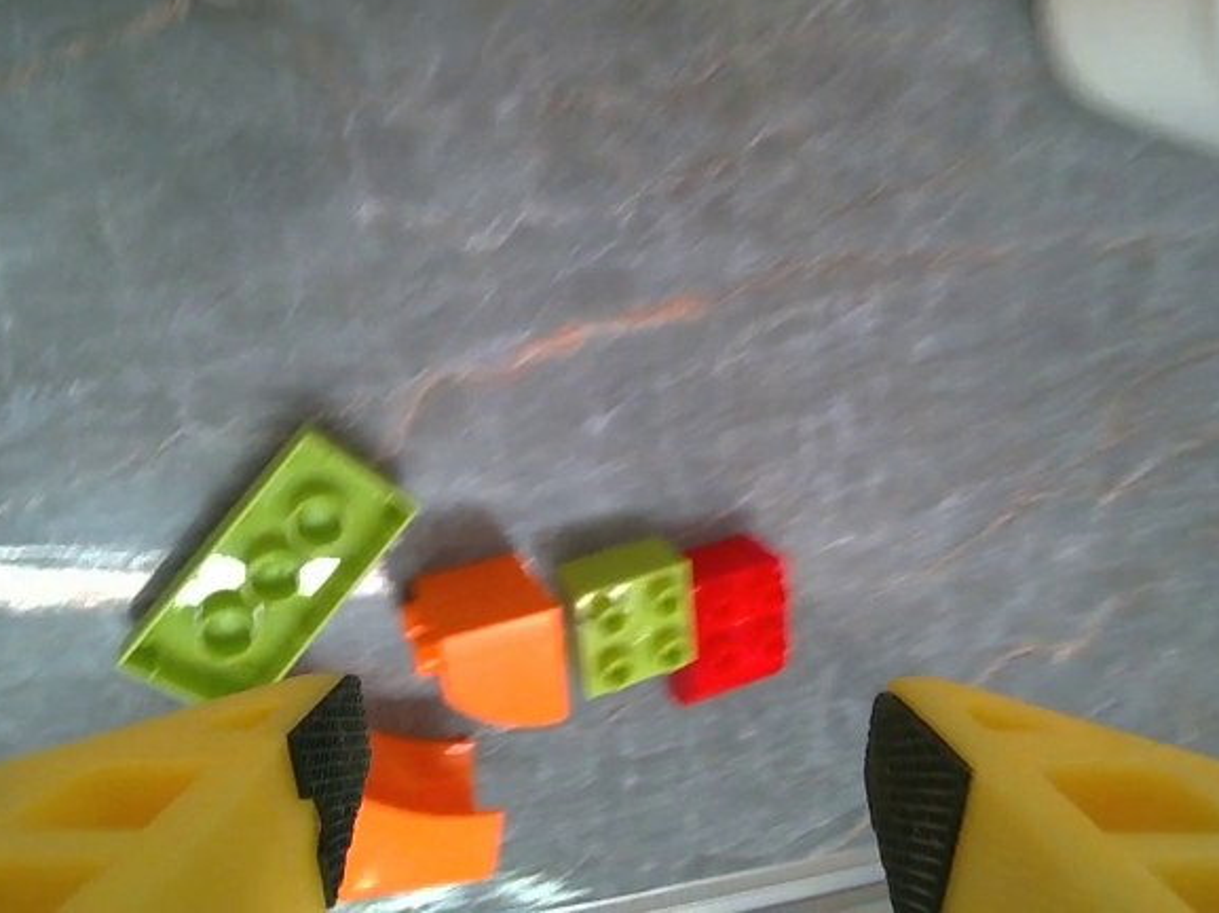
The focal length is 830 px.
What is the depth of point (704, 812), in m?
0.274
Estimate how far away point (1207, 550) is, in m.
0.352
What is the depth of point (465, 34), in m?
0.183
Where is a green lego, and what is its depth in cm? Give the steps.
Pixel: (313, 523)
Opposite edges: (175, 692), (362, 466)
Apparent span = √((362 − 175)² + (692 − 466)²) = 293 px
True span ≈ 6.4 cm
Distance = focal length × true span ÷ apparent span = 830 × 6.4 ÷ 293 = 18.1 cm
